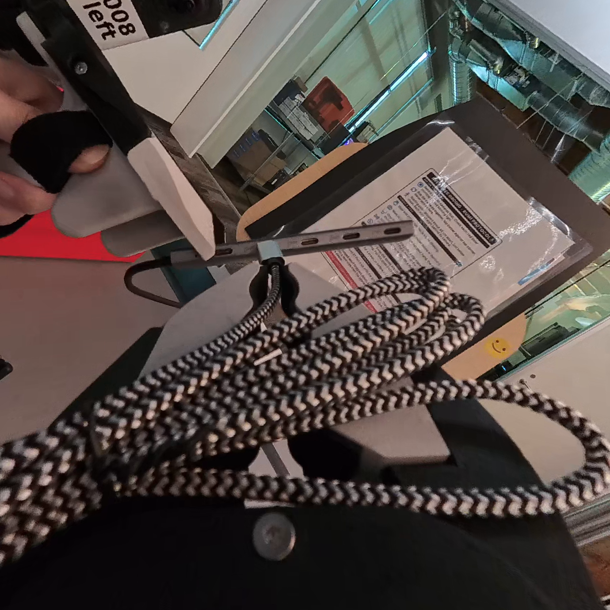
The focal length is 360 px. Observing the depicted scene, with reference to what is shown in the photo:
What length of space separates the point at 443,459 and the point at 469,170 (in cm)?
47.0

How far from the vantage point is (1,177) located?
156 millimetres

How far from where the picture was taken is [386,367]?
68 mm

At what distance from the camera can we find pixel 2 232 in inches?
7.14

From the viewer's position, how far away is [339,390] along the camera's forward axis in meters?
0.064

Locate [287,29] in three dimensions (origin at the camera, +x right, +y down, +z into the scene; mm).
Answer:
(-149, -2269, 2809)

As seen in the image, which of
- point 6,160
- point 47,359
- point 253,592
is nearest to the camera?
point 253,592

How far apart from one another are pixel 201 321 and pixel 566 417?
3.25 inches

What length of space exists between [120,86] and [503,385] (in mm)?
174

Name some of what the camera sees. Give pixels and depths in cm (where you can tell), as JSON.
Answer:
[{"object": "hub", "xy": [314, 242], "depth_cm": 17.4}, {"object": "laminated sheet", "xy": [451, 231], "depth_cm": 44.7}, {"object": "braided cable", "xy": [314, 373]}, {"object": "silver plug", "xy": [269, 252]}]

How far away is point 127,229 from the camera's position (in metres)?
0.192

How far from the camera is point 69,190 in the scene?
0.148 meters

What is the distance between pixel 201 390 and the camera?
0.205 feet

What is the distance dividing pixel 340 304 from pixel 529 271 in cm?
41.8

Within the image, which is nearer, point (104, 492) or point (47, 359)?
point (104, 492)

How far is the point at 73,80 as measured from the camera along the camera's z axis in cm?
13.6

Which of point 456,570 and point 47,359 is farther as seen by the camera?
point 47,359

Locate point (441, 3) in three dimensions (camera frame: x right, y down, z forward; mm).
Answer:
(1476, -3301, 3847)
